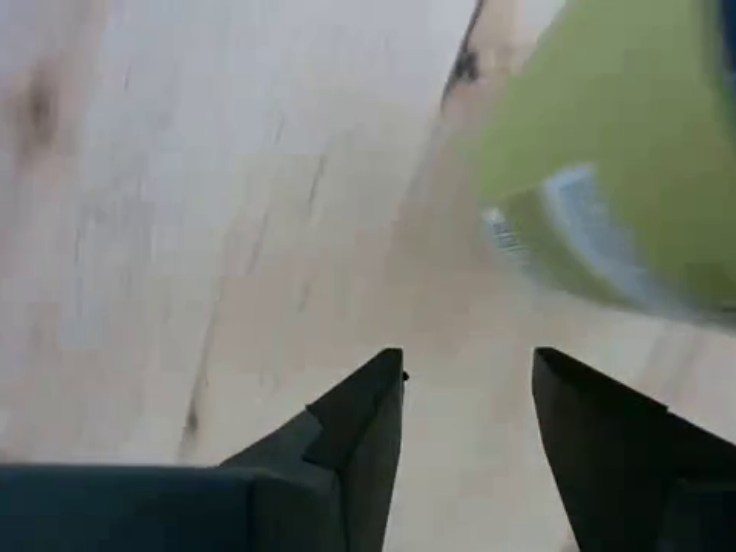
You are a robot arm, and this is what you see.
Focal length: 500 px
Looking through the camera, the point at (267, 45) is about 17.0 centimetres away.
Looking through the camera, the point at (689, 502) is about 4.7 centimetres away.
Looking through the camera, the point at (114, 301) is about 17.9 centimetres away.
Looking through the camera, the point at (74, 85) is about 16.9 centimetres away.
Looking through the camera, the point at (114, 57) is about 16.8 centimetres away.
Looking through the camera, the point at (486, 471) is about 19.5 centimetres away.
